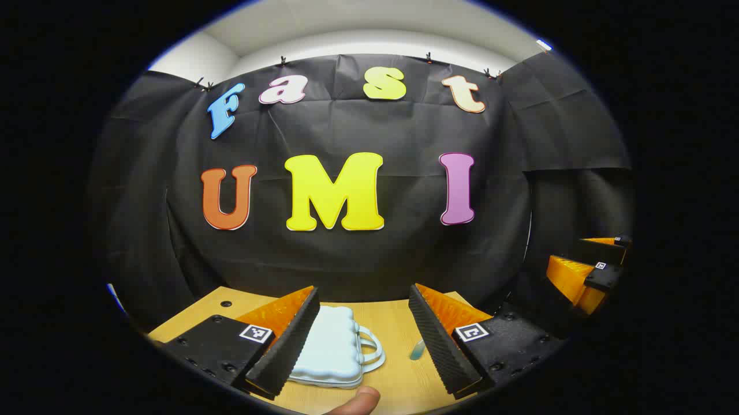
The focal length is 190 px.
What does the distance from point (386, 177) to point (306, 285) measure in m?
0.512

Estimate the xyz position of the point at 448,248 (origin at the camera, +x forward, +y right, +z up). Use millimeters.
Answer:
(606, 289, -160)

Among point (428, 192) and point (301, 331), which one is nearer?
point (301, 331)

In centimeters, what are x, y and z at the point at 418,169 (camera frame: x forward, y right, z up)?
(59.1, 16.8, 15.7)

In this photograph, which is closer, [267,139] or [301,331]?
[301,331]

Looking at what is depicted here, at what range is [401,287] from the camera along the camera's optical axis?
0.608 m

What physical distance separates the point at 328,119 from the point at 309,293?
0.633 meters

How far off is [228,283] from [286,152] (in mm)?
674

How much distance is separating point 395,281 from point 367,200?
341mm

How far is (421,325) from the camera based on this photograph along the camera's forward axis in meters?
0.093

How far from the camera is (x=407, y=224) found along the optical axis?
1.948 feet

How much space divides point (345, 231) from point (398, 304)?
0.366 meters

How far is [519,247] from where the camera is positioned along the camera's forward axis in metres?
0.558

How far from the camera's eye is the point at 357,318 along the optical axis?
50.8 cm

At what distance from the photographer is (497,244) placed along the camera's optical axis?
0.587m

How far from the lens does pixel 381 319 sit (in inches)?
19.64

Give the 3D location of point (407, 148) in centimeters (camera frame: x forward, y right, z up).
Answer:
(58.6, 13.2, 23.7)

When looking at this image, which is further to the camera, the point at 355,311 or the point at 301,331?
the point at 355,311

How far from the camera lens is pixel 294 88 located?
0.542 m

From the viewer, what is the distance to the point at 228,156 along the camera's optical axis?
0.550 meters

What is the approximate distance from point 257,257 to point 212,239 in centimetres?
24.6
